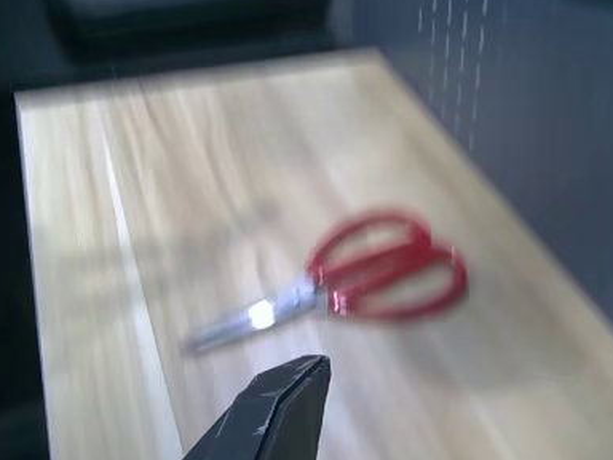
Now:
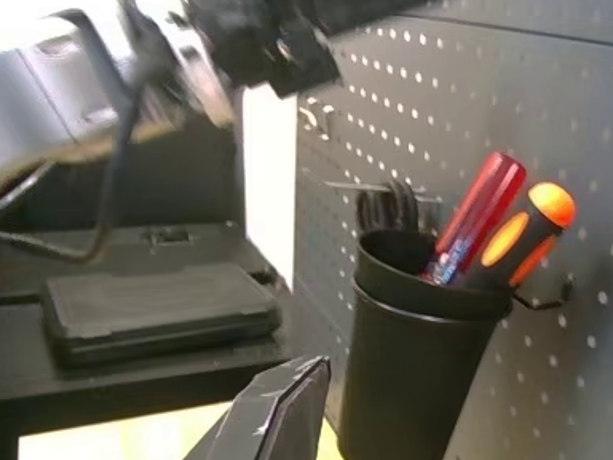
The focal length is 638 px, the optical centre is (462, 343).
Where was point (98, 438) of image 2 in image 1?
[117, 110]
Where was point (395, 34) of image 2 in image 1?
out of view
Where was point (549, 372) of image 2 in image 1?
out of view
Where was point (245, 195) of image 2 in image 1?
out of view
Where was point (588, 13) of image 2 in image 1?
out of view
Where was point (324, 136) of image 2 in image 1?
out of view
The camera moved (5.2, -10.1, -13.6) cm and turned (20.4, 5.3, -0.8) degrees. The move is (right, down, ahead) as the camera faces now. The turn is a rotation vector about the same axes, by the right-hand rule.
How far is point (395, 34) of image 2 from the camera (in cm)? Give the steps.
Same point in image 1: out of view, so can't triangulate
Depth ≈ 46.4 cm
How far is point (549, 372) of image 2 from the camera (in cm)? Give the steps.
Same point in image 1: out of view, so can't triangulate
Depth ≈ 35.8 cm
